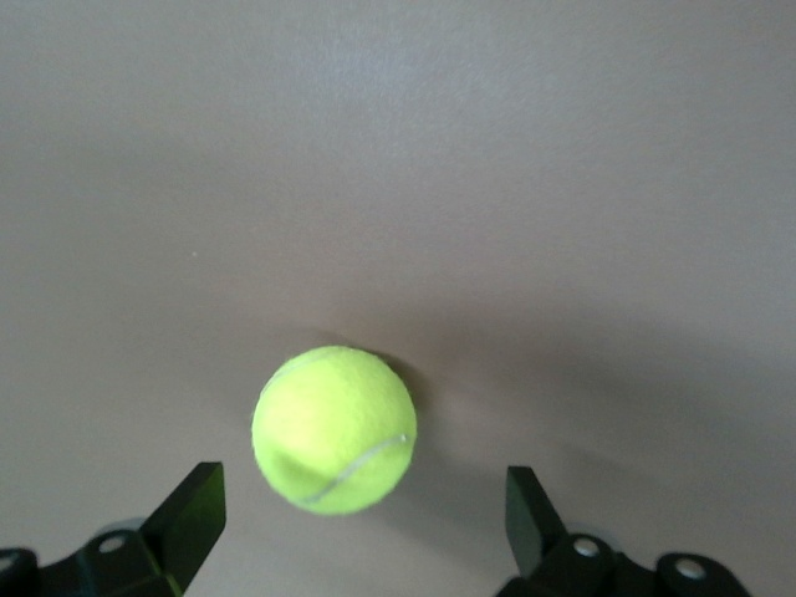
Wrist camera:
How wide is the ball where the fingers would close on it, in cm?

about 5.9 centimetres

